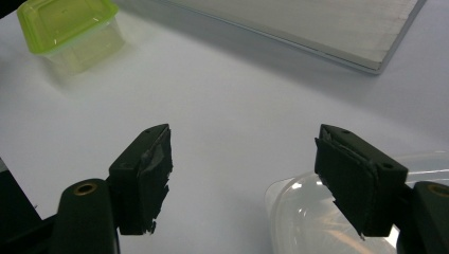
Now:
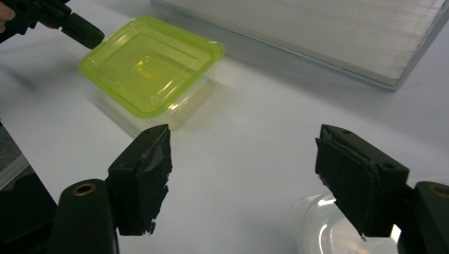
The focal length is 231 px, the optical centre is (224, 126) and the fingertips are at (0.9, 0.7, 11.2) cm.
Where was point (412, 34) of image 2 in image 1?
[395, 17]
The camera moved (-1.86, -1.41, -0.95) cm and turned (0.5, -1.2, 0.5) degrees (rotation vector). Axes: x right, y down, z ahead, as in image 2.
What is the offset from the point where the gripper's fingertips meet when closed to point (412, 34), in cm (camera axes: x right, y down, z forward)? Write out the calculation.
Match in image 1: (395, 17)
Lens distortion: small
Corrected for the turn = (395, 17) rotated by (-0.5, 1.2, -0.5) degrees = (401, 16)
Disparity in y = 16 - 34 = -18 px
Pixels from centre = 16 - 126 = -110 px
Depth = (focal length × move down - pixels from centre × move ahead) / disparity = (231 × (-1.41) - (-110) × (-0.95)) / (-18) = (-325.71 - 104.5) / (-18) = -430.21 / (-18) = 23.9 cm
Right of the camera ≈ 19.7 cm
Down from the camera ≈ -9.7 cm
From the fingertips = (right, down, depth) - fingertips = (19.7, -9.7, 23.9) - (0.9, 0.7, 11.2) = (18.8, -10.4, 12.7) cm
If I closed now, would that point be between the fingertips? no
